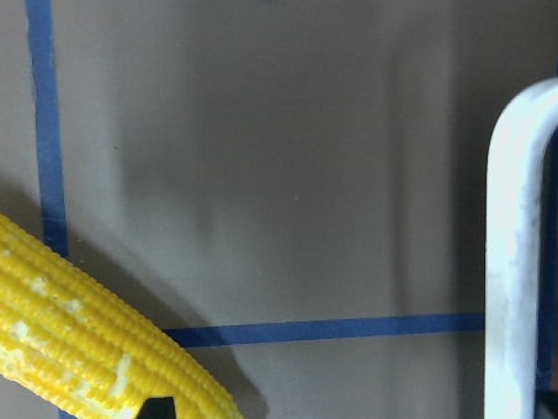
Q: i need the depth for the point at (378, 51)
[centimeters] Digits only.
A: 25.9
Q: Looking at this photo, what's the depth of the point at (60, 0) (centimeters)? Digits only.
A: 24.1
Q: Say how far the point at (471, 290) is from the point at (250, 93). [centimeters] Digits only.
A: 14.8
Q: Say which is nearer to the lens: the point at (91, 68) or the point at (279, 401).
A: point at (91, 68)
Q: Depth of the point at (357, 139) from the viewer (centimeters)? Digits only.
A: 26.6
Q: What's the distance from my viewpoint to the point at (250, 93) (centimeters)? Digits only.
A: 25.6
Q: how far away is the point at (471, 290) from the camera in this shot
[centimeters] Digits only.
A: 28.8
